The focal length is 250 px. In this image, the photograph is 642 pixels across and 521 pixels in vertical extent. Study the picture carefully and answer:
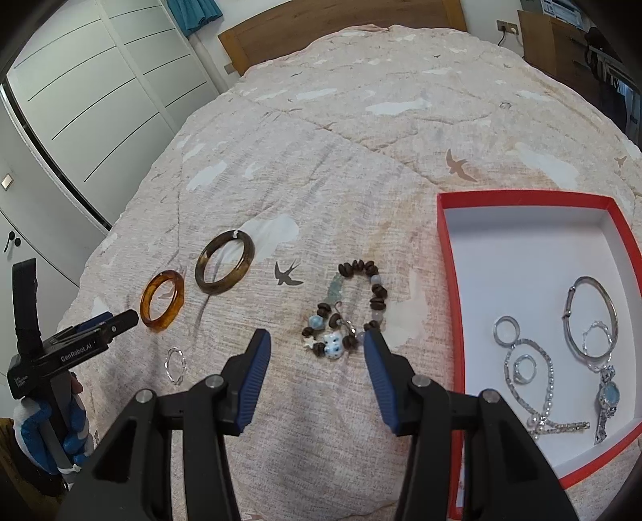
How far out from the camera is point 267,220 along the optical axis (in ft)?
0.854

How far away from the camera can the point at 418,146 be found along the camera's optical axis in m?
0.251

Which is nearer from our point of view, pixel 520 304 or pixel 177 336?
pixel 520 304

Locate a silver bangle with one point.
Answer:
[610,308]

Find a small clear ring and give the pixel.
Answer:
(175, 367)

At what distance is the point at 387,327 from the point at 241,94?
3.570 feet

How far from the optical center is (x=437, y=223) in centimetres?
18.3

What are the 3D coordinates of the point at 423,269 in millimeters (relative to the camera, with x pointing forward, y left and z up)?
(168, -77, 1)

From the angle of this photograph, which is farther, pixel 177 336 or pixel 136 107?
pixel 136 107

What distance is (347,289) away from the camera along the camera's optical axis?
18.0cm

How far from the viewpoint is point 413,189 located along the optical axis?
213 millimetres

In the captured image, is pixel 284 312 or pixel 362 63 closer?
pixel 284 312

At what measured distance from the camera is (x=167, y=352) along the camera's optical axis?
0.717ft

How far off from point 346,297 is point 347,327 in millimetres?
23

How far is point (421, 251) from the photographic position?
17.6cm

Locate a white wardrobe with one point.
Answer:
[100,100]

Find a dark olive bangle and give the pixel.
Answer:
(204,273)

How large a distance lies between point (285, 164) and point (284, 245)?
0.154m

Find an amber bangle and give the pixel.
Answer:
(150, 301)

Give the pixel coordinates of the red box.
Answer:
(445,249)

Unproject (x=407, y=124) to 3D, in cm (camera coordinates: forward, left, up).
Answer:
(29.3, -13.0, 21.0)

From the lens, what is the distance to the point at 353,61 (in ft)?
2.171

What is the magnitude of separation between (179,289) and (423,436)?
0.268 m
